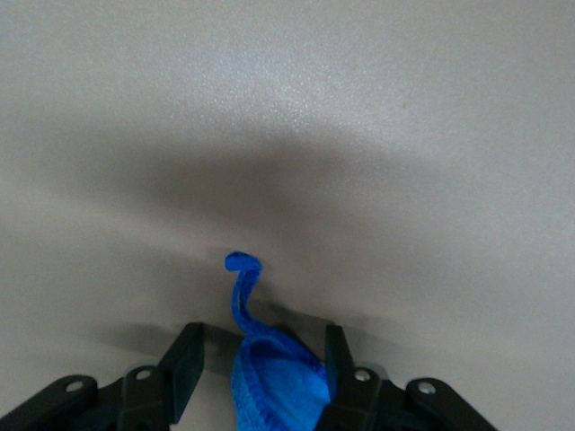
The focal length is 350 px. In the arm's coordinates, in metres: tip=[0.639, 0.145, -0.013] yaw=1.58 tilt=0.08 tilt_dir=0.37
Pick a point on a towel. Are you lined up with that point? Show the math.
Towel: pixel (269, 382)
Spot straight below the gripper: (266, 343)
Offset right in the image ≈ 0.001 m
Offset up in the image ≈ -0.002 m
Image right, in the arm's axes = (cos(yaw), sin(yaw)) = (cos(1.58), sin(1.58)) = (-0.009, 1.000)
Image up, in the arm's axes = (-sin(yaw), cos(yaw)) = (-1.000, -0.009)
Move = offset right × image right + offset up × image up = 0.001 × (-0.009, 1.000) + (-0.002) × (-1.000, -0.009) = (0.002, 0.001) m
Target = tip + move = (0.639, 0.145) + (0.002, 0.001) = (0.641, 0.146) m
Length of the move = √(0.002² + 0.001²) = 0.002 m
Lined up (within 0.02 m)? 0.002 < 0.02, so yes
